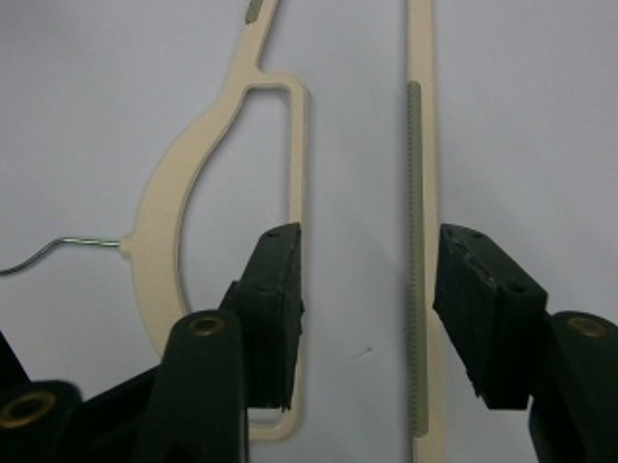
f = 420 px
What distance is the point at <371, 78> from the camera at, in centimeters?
19.3

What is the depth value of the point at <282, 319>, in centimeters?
7.6

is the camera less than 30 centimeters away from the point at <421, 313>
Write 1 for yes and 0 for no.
1

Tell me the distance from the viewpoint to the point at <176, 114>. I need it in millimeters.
193

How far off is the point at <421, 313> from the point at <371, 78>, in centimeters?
10.9

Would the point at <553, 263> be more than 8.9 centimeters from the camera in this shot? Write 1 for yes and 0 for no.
1

